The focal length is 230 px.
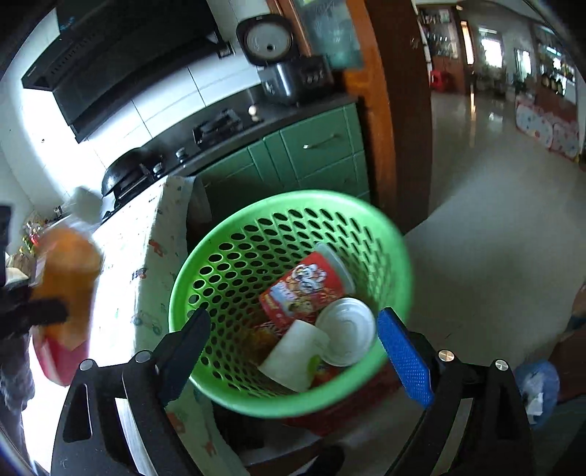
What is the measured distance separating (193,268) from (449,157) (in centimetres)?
211.5

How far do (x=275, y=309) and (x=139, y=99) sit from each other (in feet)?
4.012

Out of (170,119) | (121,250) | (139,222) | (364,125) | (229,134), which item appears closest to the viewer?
(121,250)

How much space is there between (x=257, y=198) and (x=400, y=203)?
660 millimetres

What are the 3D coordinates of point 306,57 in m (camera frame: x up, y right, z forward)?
(0.730, 0.053, 0.624)

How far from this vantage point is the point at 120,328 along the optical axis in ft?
0.714

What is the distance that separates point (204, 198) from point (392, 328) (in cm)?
72.3

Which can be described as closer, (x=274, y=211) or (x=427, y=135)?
(x=274, y=211)

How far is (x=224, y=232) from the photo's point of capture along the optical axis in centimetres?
31.5

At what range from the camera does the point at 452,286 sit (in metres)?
0.863

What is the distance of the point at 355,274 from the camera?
32.7 cm

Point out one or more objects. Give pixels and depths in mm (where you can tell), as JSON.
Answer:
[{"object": "red printed cup", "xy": [303, 289], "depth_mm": 288}, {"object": "white paper cup", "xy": [293, 355], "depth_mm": 251}, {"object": "white lid", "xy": [346, 331], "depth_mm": 278}, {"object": "crumpled blue bag", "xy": [536, 384]}]

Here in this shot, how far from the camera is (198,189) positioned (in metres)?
0.661

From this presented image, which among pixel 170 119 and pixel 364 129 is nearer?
pixel 364 129

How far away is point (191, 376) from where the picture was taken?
16.9 cm

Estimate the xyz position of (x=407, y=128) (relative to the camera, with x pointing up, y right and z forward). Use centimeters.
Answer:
(47.9, 45.9, 71.7)

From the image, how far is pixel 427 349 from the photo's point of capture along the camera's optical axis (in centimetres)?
7.3

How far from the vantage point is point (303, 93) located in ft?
2.366
